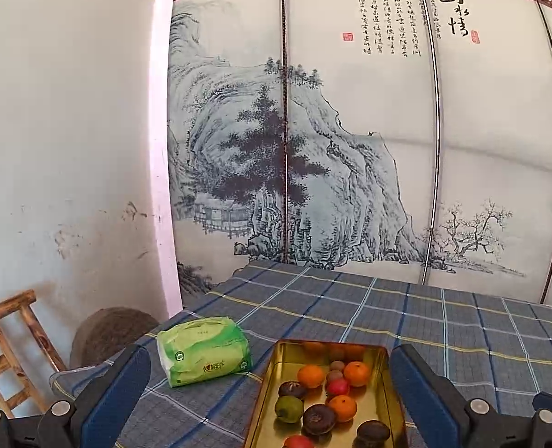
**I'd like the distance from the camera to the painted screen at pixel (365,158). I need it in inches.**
34

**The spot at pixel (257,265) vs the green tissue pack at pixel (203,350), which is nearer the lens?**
green tissue pack at pixel (203,350)

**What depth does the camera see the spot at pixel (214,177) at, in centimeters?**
103

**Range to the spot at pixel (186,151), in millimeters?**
1047

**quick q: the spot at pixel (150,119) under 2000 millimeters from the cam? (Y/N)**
Y

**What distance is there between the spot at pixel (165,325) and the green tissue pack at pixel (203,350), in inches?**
8

